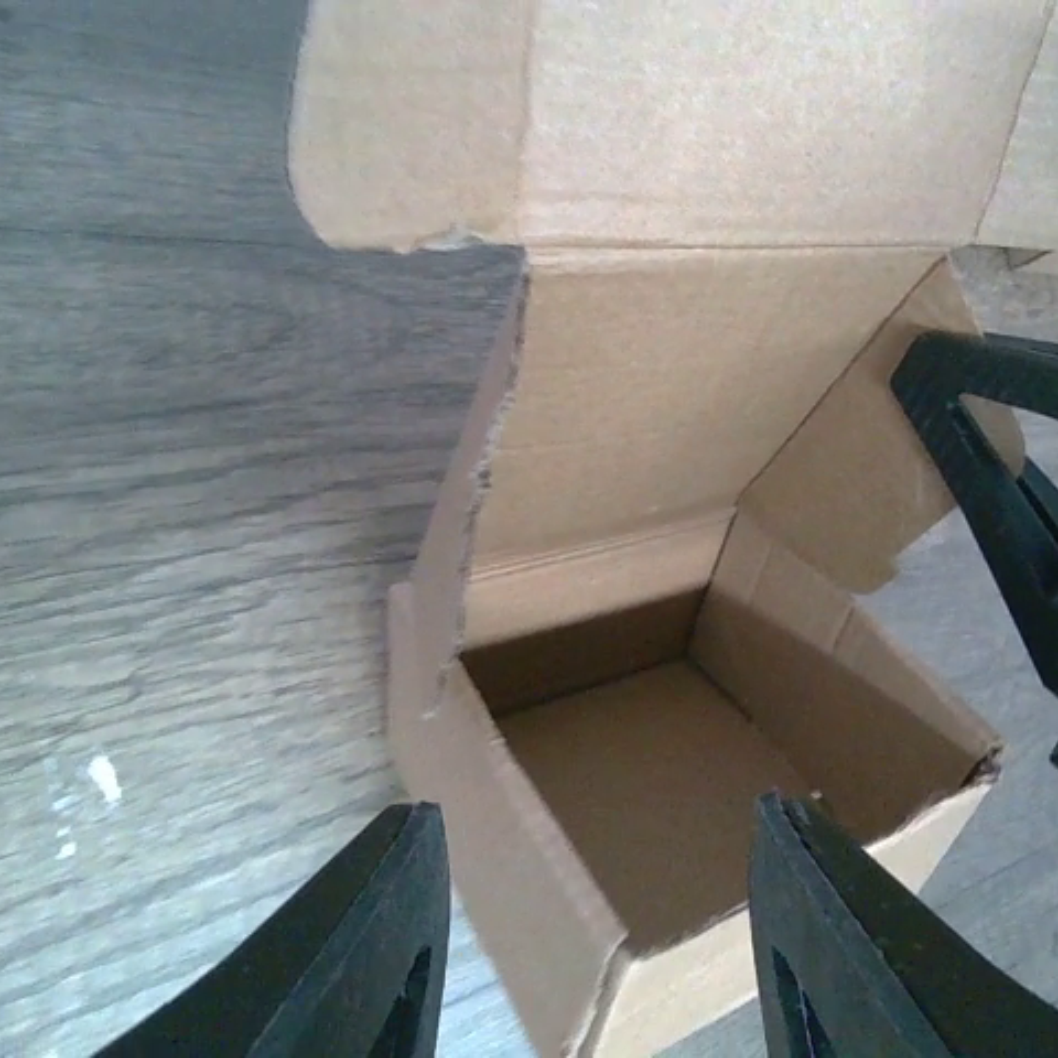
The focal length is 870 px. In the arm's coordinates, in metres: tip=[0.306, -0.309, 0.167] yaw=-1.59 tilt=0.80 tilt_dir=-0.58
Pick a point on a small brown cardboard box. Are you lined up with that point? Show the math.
Small brown cardboard box: at (638, 649)
Spot straight below the gripper: (318, 783)
Error right in the picture ~ 0.092 m
Error up in the picture ~ 0.039 m
Picture right, in the arm's axes = (cos(yaw), sin(yaw)) = (cos(-1.59), sin(-1.59)) = (-0.019, -1.000)
Picture up, in the arm's axes = (-sin(yaw), cos(yaw)) = (1.000, -0.019)
Move = error right * picture right + error up * picture up = 0.092 * (-0.019, -1.000) + 0.039 * (1.000, -0.019) = (0.037, -0.093) m
Goal = tip + move = (0.306, -0.309) + (0.037, -0.093) = (0.343, -0.402) m
Length of the move = sqrt(0.037**2 + (-0.093)**2) = 0.100 m
Lined up (within 0.02 m)? 0.100 >= 0.02, so no
